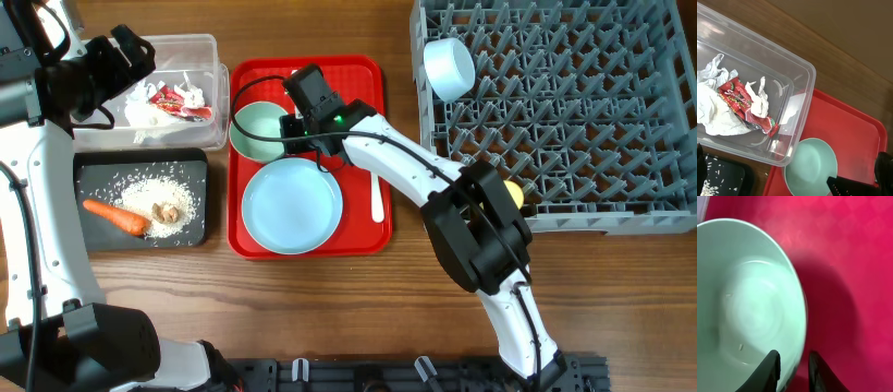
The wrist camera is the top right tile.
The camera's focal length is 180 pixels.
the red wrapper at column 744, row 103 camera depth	13.2 inches.
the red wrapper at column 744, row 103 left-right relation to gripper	Left.
